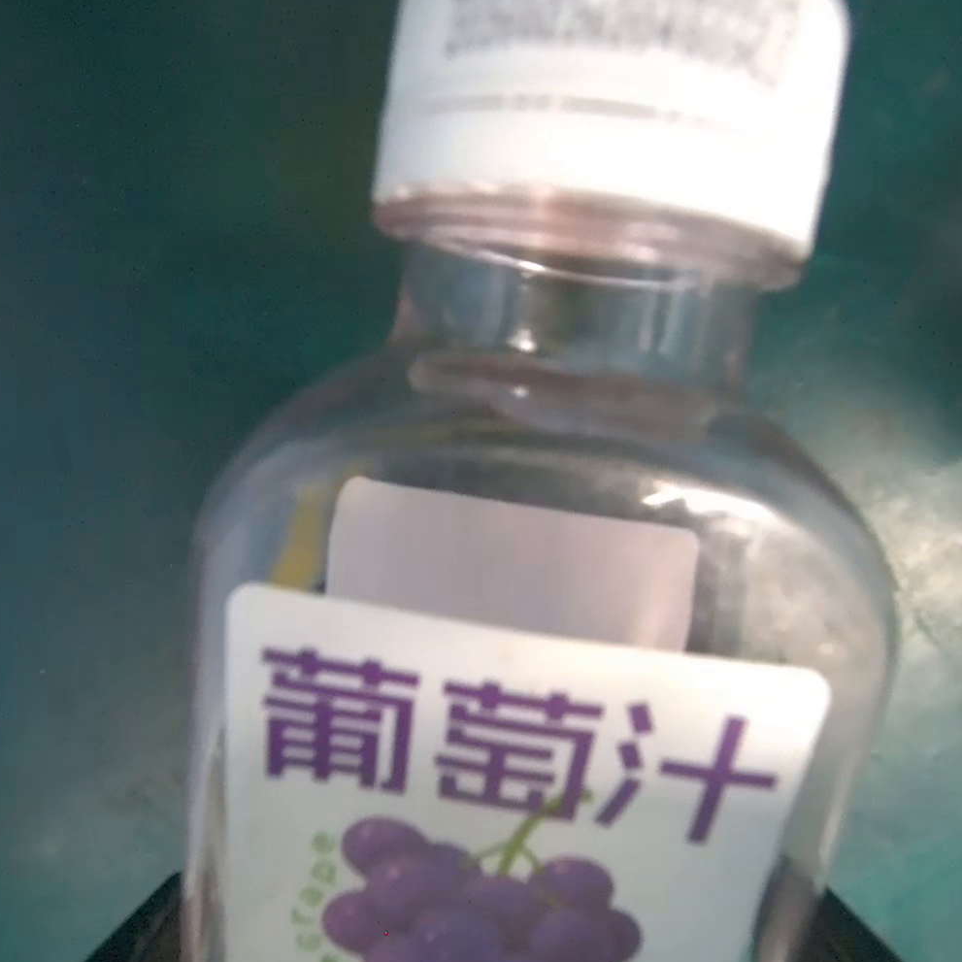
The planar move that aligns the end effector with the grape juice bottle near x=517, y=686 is 0.2 in right and 2.0 in up.
